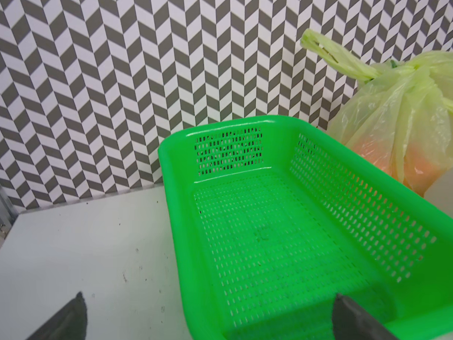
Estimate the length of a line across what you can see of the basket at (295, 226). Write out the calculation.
True size ~ 27.0 cm
Opposite edges: (177, 261), (448, 217)
Apparent size = sqrt((448 - 177)**2 + (261 - 217)**2) = 275 px
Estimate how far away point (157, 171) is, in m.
0.501
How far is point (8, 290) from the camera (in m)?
0.332
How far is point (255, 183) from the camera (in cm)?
45.7
